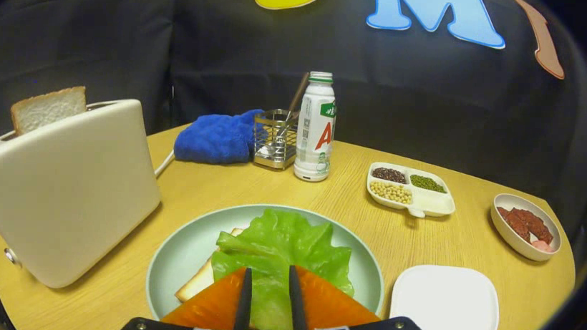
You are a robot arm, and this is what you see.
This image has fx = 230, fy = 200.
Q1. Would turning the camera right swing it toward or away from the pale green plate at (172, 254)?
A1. Away from

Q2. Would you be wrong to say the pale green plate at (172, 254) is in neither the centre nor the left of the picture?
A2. Yes

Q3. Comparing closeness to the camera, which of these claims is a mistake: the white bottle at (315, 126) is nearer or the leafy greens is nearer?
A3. The white bottle is nearer

